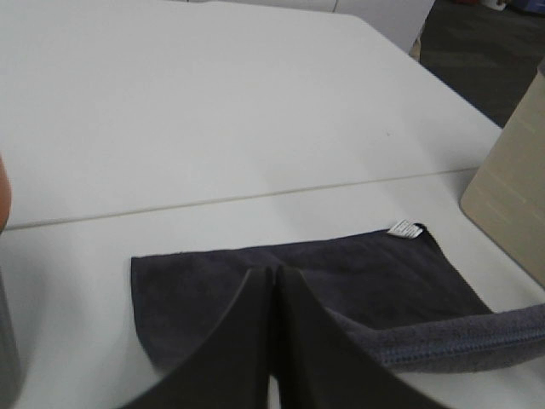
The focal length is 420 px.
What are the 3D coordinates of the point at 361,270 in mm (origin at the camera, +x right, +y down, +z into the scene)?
(94, 88, 438)

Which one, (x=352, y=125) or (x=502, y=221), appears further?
(x=352, y=125)

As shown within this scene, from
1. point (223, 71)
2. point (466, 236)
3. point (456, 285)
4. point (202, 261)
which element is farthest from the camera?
point (223, 71)

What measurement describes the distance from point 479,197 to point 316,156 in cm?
21.3

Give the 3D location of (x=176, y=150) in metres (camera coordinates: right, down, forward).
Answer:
(-0.115, -0.043, 0.513)

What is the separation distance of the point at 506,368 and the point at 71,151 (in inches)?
19.31

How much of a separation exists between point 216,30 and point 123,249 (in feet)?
1.827

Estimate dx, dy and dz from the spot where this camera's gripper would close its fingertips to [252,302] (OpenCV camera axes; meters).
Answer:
(-0.004, -0.006, -0.026)

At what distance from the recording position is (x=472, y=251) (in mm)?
506

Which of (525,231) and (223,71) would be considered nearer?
(525,231)

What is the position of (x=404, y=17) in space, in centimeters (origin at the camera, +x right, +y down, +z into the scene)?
(40.4, -51.1, 128.5)

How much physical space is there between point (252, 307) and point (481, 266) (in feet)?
1.555

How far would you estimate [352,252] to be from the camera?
453 mm

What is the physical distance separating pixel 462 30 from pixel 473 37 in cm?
16.8

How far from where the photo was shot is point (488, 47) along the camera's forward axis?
12.240 ft

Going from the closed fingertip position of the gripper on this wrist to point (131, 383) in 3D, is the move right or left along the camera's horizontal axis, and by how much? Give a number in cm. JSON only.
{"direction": "left", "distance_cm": 10.0}

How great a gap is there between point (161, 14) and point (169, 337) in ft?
2.151

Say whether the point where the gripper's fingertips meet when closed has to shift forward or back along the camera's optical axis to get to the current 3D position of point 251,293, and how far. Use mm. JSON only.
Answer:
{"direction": "back", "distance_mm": 22}

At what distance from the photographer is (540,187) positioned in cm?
46.9

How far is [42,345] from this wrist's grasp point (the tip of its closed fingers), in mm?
265

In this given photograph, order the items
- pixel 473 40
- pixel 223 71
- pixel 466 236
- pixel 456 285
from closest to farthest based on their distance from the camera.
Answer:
pixel 456 285, pixel 466 236, pixel 223 71, pixel 473 40

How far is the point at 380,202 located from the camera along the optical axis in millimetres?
535

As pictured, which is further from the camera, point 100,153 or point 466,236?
point 466,236

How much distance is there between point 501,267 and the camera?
498 millimetres

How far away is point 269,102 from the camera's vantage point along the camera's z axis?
657 mm

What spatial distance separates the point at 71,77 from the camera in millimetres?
573

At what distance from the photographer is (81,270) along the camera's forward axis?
36.2 centimetres
